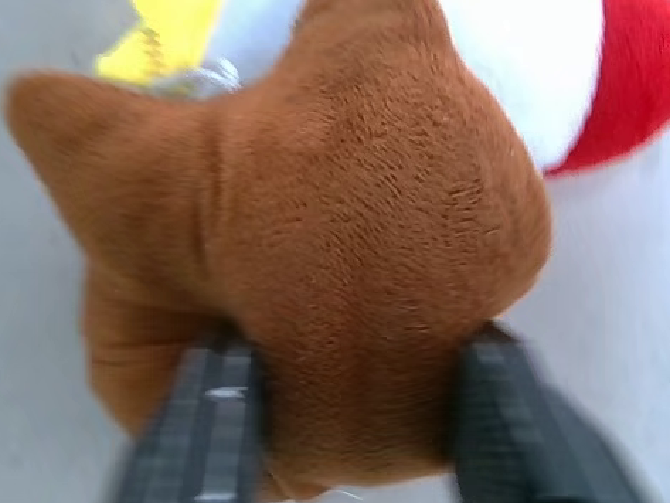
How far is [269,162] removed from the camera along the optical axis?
0.08 meters

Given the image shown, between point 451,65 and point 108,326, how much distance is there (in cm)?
7.2

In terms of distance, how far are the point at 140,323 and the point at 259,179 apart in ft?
0.11

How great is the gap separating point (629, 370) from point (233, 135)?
13.3 cm

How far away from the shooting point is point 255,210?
8.2cm

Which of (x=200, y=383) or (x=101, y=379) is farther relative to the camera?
(x=101, y=379)

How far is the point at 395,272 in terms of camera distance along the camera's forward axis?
0.08 metres

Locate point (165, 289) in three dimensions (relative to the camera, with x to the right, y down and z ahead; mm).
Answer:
(-28, 6, 89)

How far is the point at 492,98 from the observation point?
0.09 metres

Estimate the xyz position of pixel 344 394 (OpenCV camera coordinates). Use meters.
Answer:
(0.001, 0.021, 0.081)

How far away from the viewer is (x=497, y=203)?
0.08 meters

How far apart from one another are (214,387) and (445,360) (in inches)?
1.33

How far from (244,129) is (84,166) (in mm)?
27

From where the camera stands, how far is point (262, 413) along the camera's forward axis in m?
0.08

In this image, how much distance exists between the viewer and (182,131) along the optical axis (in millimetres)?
89

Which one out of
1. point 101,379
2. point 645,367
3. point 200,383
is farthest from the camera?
point 645,367

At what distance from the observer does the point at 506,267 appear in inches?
3.32

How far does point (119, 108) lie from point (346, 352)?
0.182 feet

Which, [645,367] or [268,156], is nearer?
[268,156]

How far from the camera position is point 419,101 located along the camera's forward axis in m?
0.09

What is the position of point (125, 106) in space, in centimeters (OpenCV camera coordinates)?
(-3.5, -2.5, 9.3)

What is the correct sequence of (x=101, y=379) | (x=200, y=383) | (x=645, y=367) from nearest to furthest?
(x=200, y=383), (x=101, y=379), (x=645, y=367)

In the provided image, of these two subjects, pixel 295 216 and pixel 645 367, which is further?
pixel 645 367
